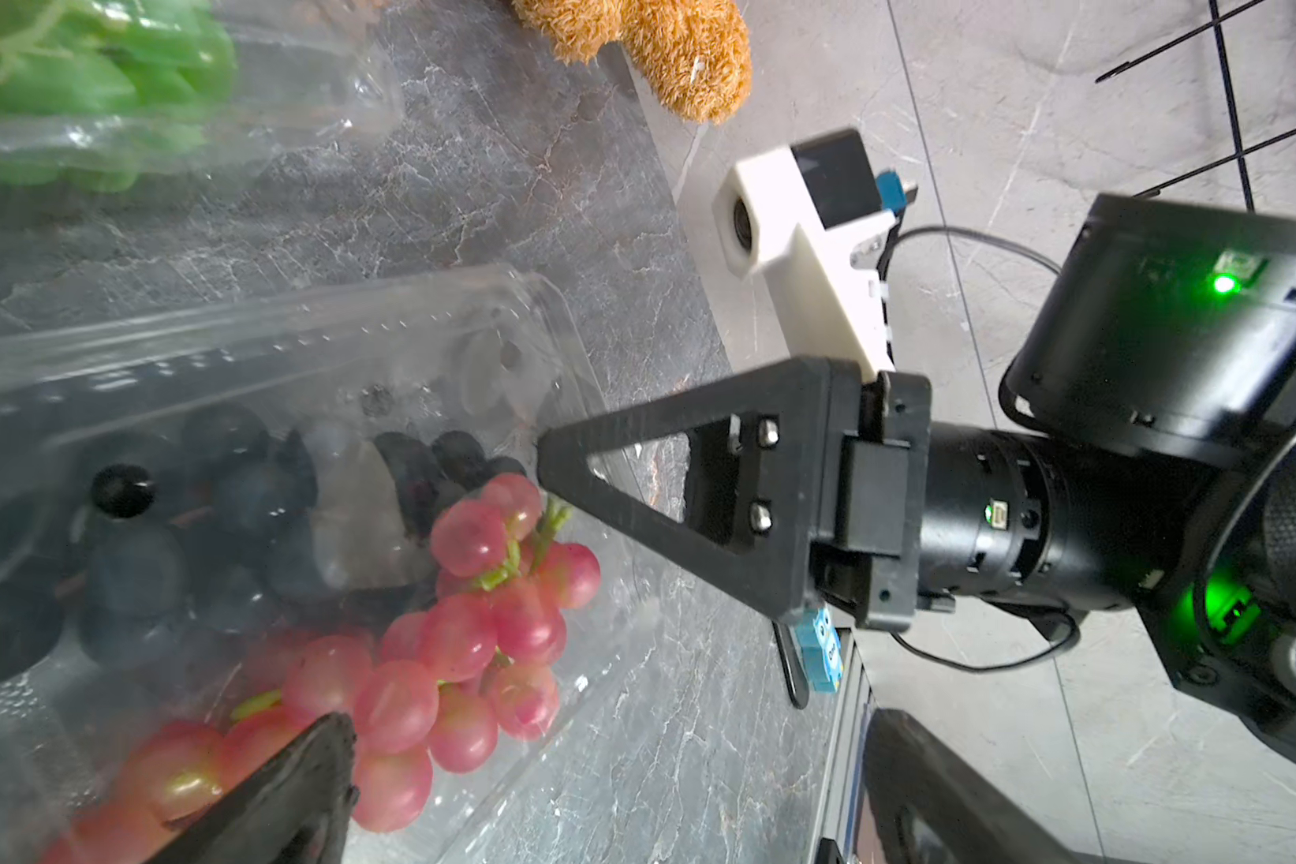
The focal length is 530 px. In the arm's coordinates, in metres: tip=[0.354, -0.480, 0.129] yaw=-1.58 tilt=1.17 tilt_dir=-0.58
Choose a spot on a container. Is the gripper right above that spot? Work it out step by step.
Container: at (11, 695)
Where the gripper would land: (418, 741)
Gap right in the image ~ -0.068 m
Gap up in the image ~ 0.010 m
Image right, in the arm's axes = (cos(yaw), sin(yaw)) = (cos(-1.58), sin(-1.58)) = (-0.009, -1.000)
Image up, in the arm's axes = (-sin(yaw), cos(yaw)) = (1.000, -0.009)
Move = gap right * image right + gap up * image up = -0.068 * (-0.009, -1.000) + 0.010 * (1.000, -0.009) = (0.011, 0.068) m
Target = tip + move = (0.354, -0.480) + (0.011, 0.068) = (0.365, -0.412) m
Distance to move = sqrt(0.011**2 + 0.068**2) = 0.069 m
Lined up (within 0.02 m)? 0.069 >= 0.02, so no
